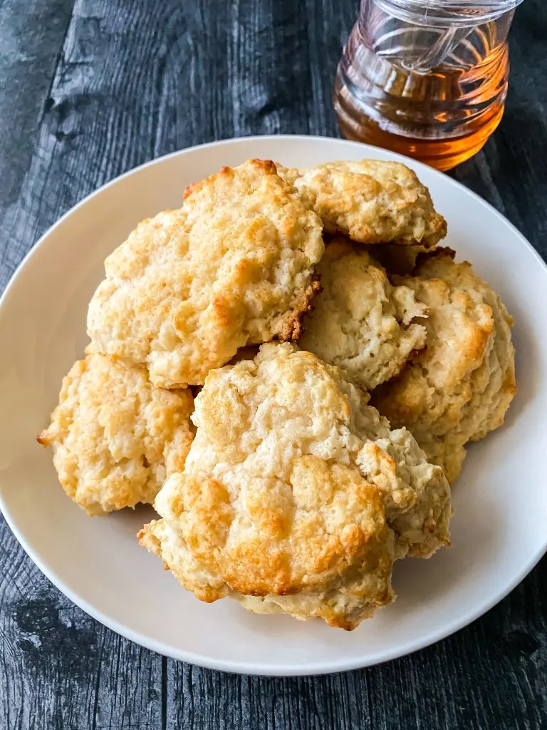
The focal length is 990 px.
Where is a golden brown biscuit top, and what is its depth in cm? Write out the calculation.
Location: (210, 276)
Edge pixels: (105, 353), (306, 204)
Size in pixels = √((306 - 105)² + (353 - 204)²) = 250 px
Actual size ≈ 6.8 cm
Depth = focal length × actual size / size in pixels = 990 × 6.8 / 250 = 26.9 cm
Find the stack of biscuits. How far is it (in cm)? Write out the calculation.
Location: (286, 386)
Edge pixels: (181, 583), (403, 167)
Size in pixels = √((403 - 181)² + (583 - 167)²) = 472 px
Actual size ≈ 12.8 cm
Depth = focal length × actual size / size in pixels = 990 × 12.8 / 472 = 26.8 cm
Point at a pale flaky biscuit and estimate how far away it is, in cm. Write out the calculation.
Location: (297, 494)
Edge pixels: (187, 461), (448, 538)
Size in pixels = √((448 - 187)² + (538 - 461)²) = 272 px
Actual size ≈ 6.9 cm
Depth = focal length × actual size / size in pixels = 990 × 6.9 / 272 = 25.1 cm
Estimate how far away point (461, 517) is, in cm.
27.8
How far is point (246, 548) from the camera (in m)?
0.244
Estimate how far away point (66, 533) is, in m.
0.280
